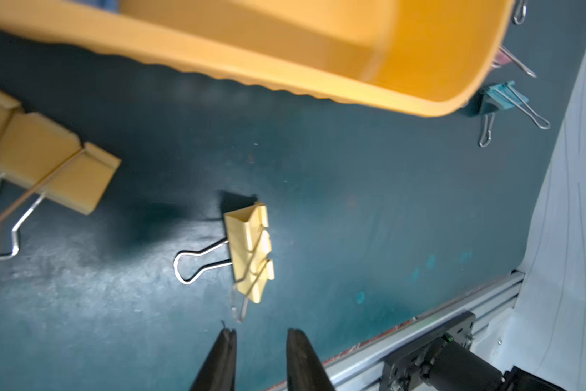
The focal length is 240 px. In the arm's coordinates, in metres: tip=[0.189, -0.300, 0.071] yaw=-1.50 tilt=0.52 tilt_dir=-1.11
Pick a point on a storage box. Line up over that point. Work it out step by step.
Storage box: at (257, 74)
Going straight down, the gripper lands at: (214, 268)
Offset right in the image ≈ -0.003 m
Offset up in the image ≈ 0.089 m
Image right, in the arm's axes = (cos(yaw), sin(yaw)) = (cos(-1.50), sin(-1.50)) = (0.071, -0.997)
Image up, in the arm's axes = (-sin(yaw), cos(yaw)) = (0.997, 0.071)
Move = offset right × image right + offset up × image up = -0.003 × (0.071, -0.997) + 0.089 × (0.997, 0.071) = (0.089, 0.009) m
Goal = tip + move = (0.189, -0.300) + (0.089, 0.009) = (0.278, -0.291) m
Length of the move = √(0.089² + 0.009²) = 0.089 m
Already lined up (within 0.02 m)? 0.089 ≥ 0.02, so no
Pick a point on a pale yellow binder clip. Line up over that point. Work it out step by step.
Pale yellow binder clip: at (249, 253)
Going straight down, the gripper lands at: (214, 268)
Offset right in the image ≈ 0.019 m
Offset up in the image ≈ 0.011 m
Image right, in the arm's axes = (cos(yaw), sin(yaw)) = (cos(-1.50), sin(-1.50)) = (0.071, -0.997)
Image up, in the arm's axes = (-sin(yaw), cos(yaw)) = (0.997, 0.071)
Move = offset right × image right + offset up × image up = 0.019 × (0.071, -0.997) + 0.011 × (0.997, 0.071) = (0.012, -0.018) m
Goal = tip + move = (0.189, -0.300) + (0.012, -0.018) = (0.201, -0.318) m
Length of the move = √(0.012² + (-0.018)²) = 0.022 m
Already lined up (within 0.02 m)? 0.022 ≥ 0.02, so no
